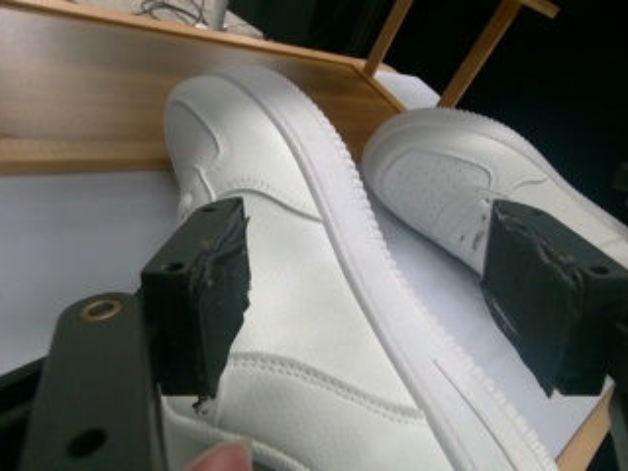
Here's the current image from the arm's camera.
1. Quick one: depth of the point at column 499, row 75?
approx. 109.6 cm
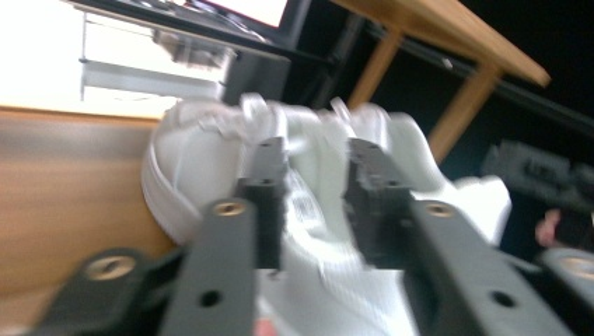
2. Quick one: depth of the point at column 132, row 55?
approx. 168.3 cm
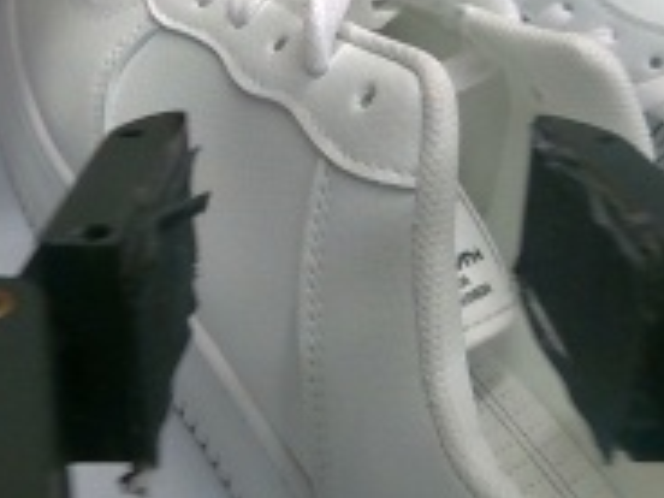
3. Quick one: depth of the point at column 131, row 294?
approx. 7.8 cm
